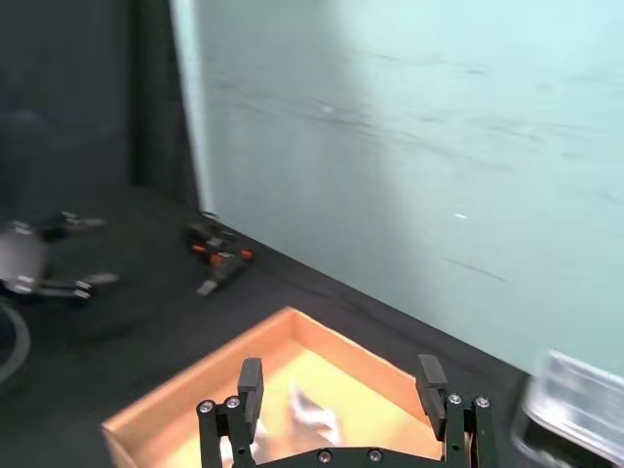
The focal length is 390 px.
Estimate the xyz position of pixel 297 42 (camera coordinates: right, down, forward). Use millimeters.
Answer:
(-27, -398, 791)

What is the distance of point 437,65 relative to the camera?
621mm

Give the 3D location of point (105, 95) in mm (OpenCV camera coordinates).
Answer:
(-433, -295, 803)

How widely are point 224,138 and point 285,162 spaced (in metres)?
0.24

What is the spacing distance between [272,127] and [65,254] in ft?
1.75

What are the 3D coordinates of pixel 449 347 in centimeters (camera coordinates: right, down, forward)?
(15.5, 12.6, 42.8)

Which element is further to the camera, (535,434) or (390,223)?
(390,223)

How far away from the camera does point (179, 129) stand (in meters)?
0.97

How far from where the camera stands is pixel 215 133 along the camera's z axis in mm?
1070

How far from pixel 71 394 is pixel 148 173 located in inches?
27.22

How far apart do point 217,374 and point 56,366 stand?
165 millimetres

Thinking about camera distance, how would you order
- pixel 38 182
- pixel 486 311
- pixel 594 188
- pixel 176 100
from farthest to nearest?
pixel 176 100 > pixel 38 182 > pixel 486 311 > pixel 594 188

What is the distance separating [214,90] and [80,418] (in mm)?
882

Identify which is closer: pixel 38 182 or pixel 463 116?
pixel 463 116

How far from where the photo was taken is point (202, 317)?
0.45 m

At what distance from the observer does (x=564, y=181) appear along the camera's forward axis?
55.2 cm

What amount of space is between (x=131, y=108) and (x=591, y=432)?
37.26 inches

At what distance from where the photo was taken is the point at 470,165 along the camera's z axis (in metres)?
0.63

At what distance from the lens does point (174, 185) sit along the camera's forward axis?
39.50 inches

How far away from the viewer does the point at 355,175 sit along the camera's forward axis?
31.33 inches

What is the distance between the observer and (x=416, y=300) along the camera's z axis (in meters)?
0.79

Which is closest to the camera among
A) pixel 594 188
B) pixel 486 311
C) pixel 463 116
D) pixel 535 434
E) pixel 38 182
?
pixel 535 434
